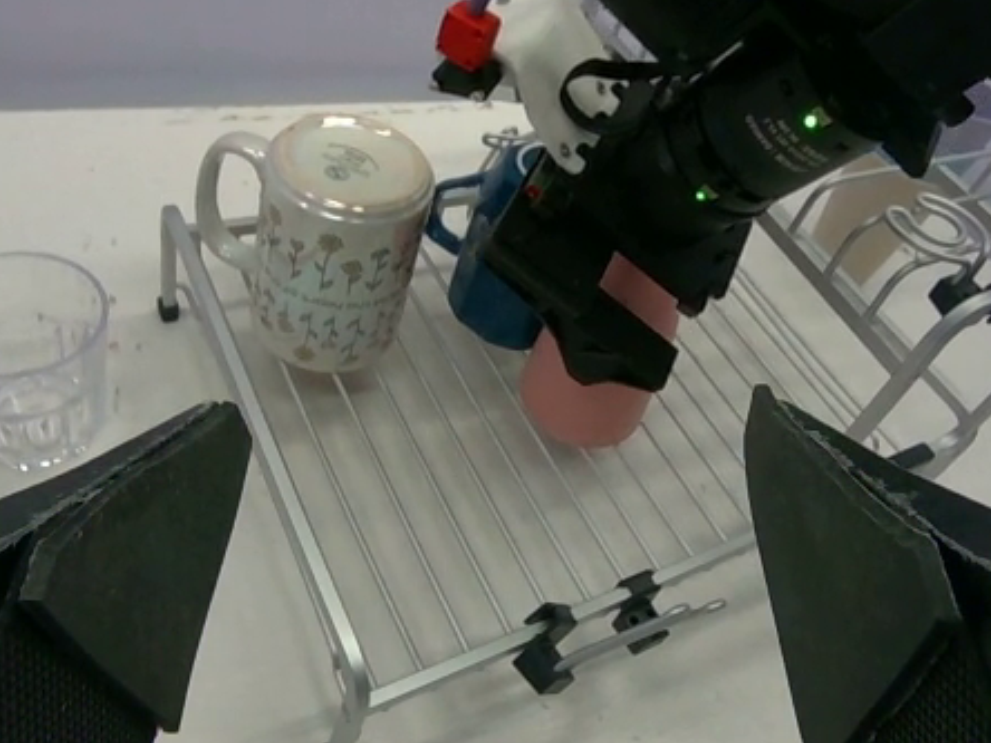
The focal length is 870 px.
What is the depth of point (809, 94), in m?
0.274
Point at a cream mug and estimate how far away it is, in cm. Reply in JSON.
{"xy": [349, 186], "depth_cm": 42.8}
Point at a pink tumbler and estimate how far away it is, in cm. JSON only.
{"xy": [588, 416], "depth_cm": 49.0}
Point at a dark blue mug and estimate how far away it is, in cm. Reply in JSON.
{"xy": [487, 304], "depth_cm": 52.6}
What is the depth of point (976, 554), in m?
0.078
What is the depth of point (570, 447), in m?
0.559
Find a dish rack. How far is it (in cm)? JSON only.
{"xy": [458, 538], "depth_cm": 49.2}
